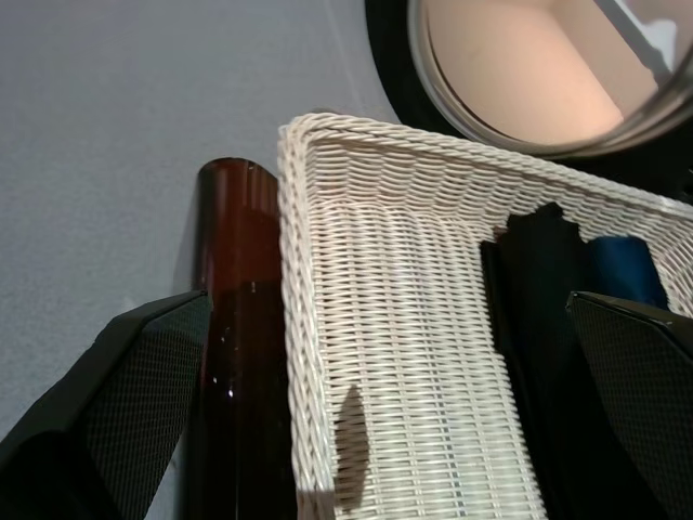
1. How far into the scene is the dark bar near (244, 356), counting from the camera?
It's roughly 9.4 in from the lens.
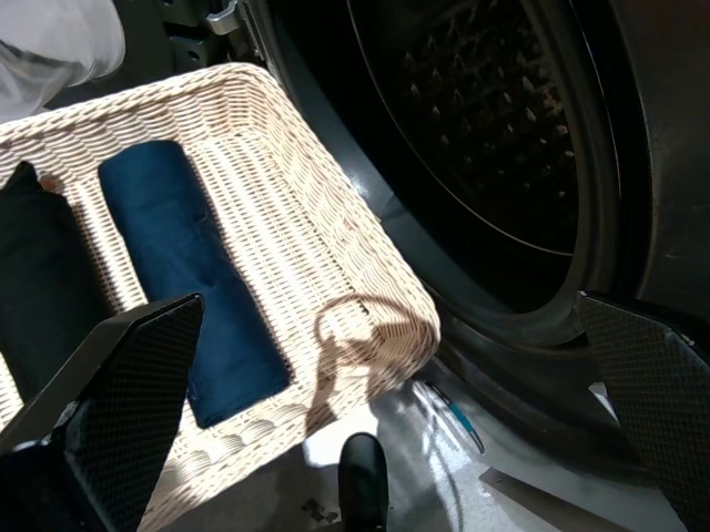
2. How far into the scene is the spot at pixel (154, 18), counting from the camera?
It's roughly 13.5 in from the lens.
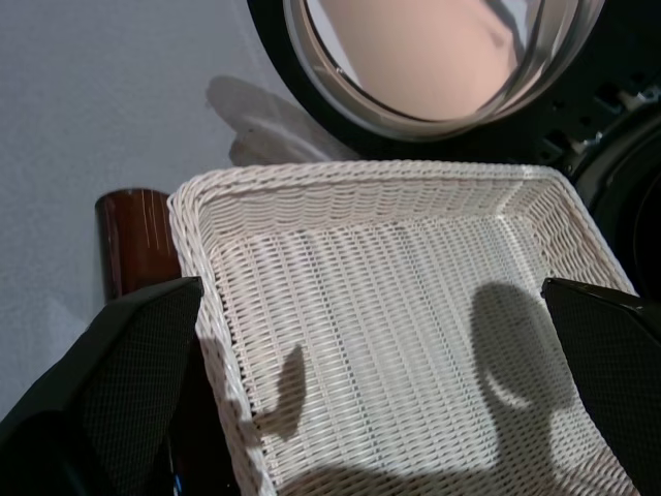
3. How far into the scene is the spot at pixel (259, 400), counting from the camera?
It's roughly 11.0 in from the lens.
